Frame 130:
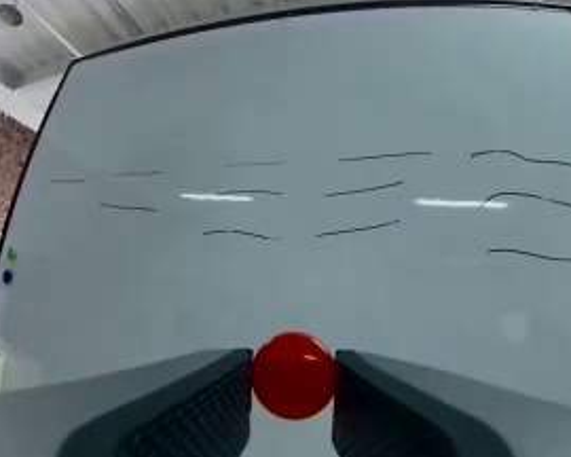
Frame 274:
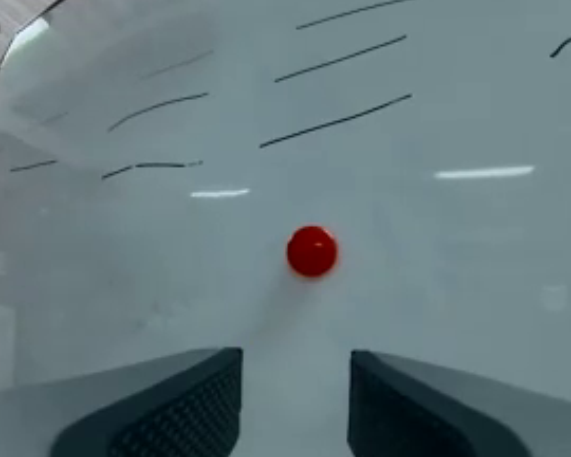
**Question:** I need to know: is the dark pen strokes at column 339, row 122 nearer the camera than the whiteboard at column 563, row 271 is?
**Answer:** No.

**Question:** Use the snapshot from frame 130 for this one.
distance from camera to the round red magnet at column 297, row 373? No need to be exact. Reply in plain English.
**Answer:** The round red magnet at column 297, row 373 appears at a camera distance of 10 centimeters.

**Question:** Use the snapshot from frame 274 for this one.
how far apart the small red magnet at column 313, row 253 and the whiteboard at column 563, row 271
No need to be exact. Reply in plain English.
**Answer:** The distance from the small red magnet at column 313, row 253 to the whiteboard at column 563, row 271 is 13 centimeters.

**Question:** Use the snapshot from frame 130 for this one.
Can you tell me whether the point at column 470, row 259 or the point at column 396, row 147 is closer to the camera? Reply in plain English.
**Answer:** Weighing the point at column 470, row 259 against the point at column 396, row 147 for camera distance, the nearer is the point at column 470, row 259.

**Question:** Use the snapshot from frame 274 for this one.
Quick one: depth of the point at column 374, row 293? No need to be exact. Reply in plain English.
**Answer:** The distance between the lens and the point at column 374, row 293 is 16 centimeters.

